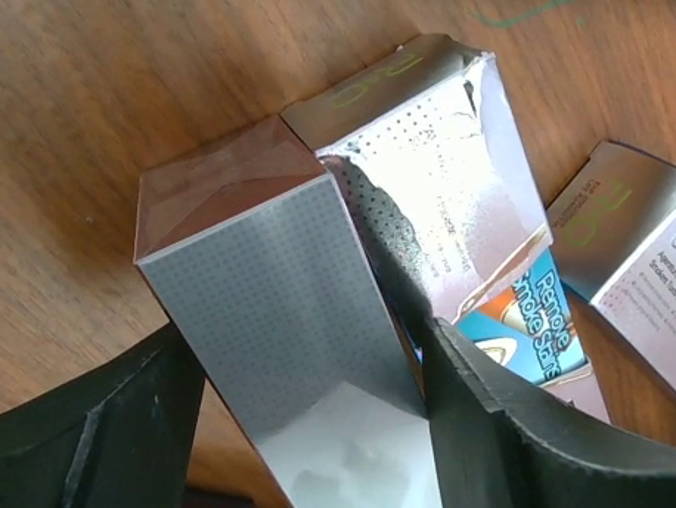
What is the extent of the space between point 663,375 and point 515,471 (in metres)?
0.141

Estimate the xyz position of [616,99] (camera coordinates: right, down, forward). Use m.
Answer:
(0.091, -0.051, 0.185)

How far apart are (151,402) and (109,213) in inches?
2.62

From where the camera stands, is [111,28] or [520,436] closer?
[520,436]

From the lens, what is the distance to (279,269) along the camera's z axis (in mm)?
108

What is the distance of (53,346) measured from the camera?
0.164m

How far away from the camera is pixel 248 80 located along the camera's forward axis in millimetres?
150

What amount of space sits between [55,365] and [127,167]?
0.063 meters

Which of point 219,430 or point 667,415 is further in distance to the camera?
point 667,415

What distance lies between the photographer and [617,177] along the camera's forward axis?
18.0 cm

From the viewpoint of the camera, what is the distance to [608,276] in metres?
0.164

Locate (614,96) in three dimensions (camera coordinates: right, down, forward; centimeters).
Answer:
(9.1, -5.1, 18.5)

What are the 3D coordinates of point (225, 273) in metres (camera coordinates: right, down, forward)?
(-0.021, 0.004, 0.105)

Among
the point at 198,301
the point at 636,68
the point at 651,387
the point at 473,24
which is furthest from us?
the point at 651,387

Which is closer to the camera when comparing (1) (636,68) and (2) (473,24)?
(2) (473,24)

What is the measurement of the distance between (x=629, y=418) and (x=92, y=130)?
0.246 metres

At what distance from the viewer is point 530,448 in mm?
71

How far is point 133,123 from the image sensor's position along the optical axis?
14.6 cm

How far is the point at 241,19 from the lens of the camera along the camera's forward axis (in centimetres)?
14.3

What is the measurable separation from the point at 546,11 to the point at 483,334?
0.096m

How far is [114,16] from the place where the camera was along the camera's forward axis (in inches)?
5.32

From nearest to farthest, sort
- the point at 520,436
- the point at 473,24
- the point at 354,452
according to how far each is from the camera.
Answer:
the point at 520,436 → the point at 354,452 → the point at 473,24

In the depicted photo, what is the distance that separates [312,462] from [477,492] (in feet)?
0.150
